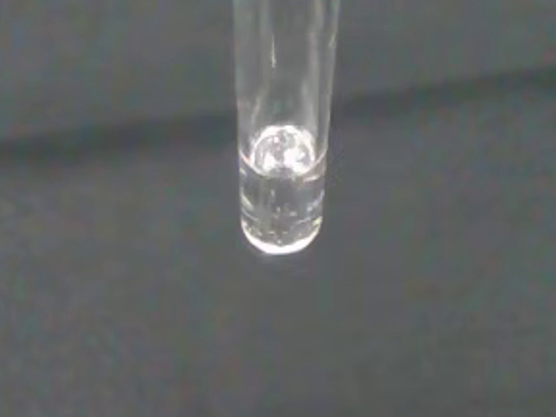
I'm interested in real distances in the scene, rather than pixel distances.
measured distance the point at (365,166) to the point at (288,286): 6 centimetres.
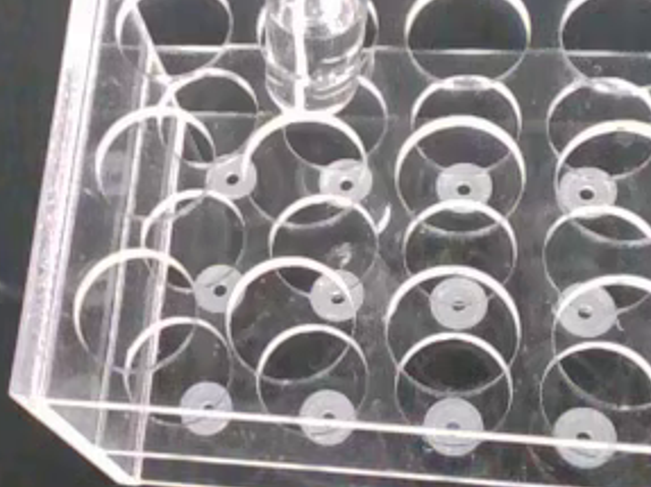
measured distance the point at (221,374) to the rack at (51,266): 7 centimetres.
